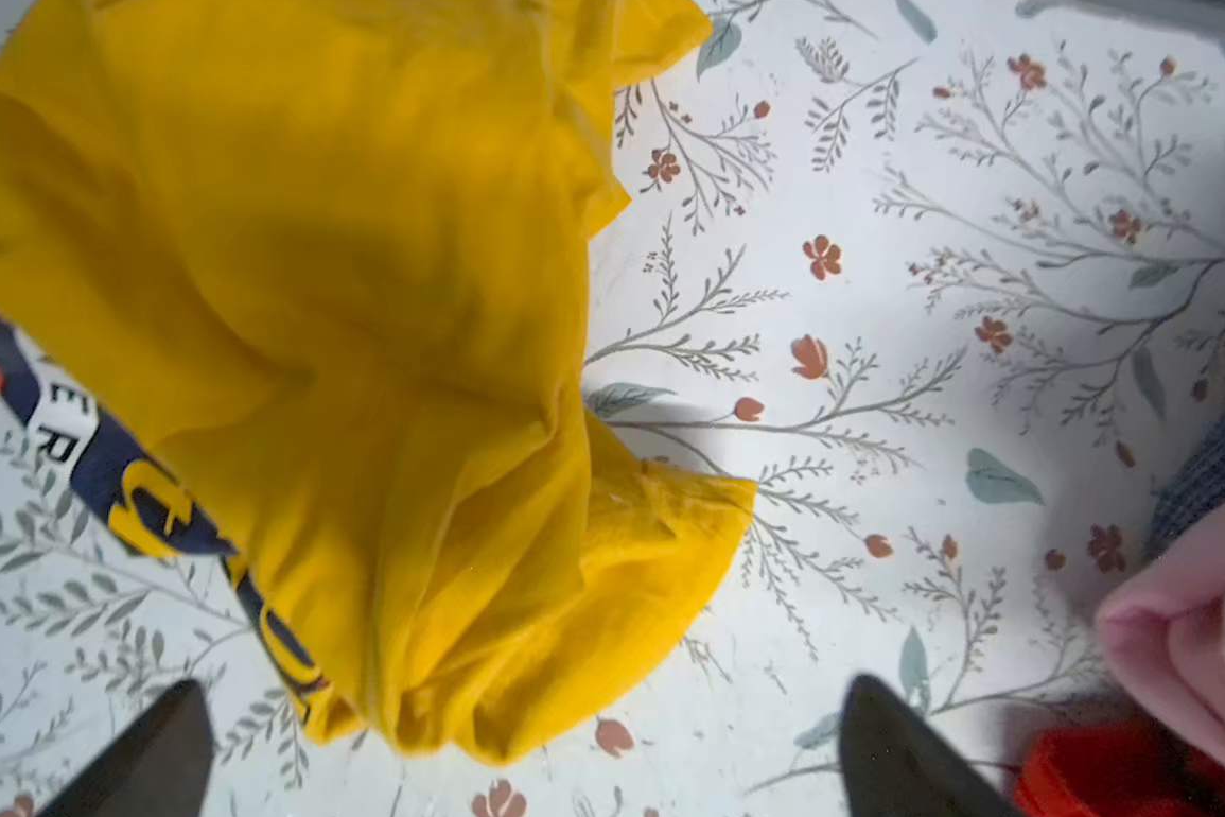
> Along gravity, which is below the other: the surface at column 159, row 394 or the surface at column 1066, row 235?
the surface at column 1066, row 235
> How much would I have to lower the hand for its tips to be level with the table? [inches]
5.3 in
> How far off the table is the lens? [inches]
9.4 in
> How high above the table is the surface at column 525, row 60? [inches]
3.7 in
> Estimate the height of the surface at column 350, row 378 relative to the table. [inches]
2.4 in
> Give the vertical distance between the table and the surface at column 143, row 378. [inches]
2.0 in
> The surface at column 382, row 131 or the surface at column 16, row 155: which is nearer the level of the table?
the surface at column 16, row 155
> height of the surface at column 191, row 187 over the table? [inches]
2.9 in
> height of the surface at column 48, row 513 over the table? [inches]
0.0 in
